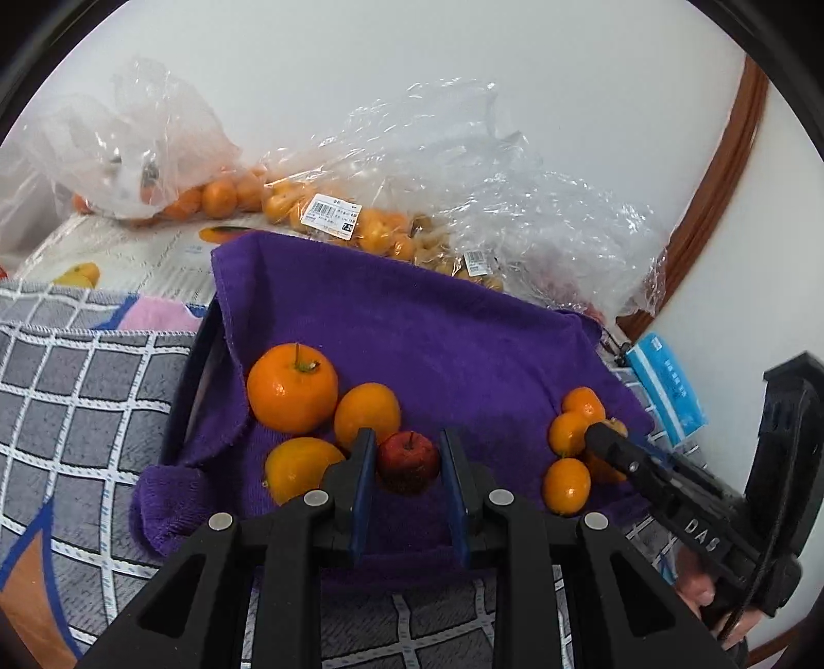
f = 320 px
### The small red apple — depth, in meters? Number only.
0.102

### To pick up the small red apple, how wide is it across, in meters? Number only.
0.022

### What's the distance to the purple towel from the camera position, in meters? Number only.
0.247

